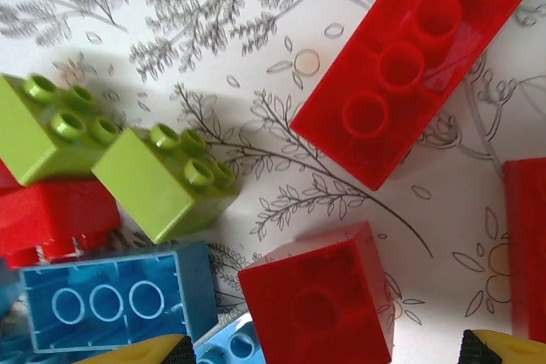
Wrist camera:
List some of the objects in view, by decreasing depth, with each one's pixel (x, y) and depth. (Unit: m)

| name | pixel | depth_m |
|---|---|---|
| blue toy brick | [10, 285] | 0.163 |
| blue toy brick | [113, 301] | 0.139 |
| red toy brick | [54, 218] | 0.126 |
| green toy brick | [49, 131] | 0.123 |
| green toy brick | [163, 178] | 0.114 |

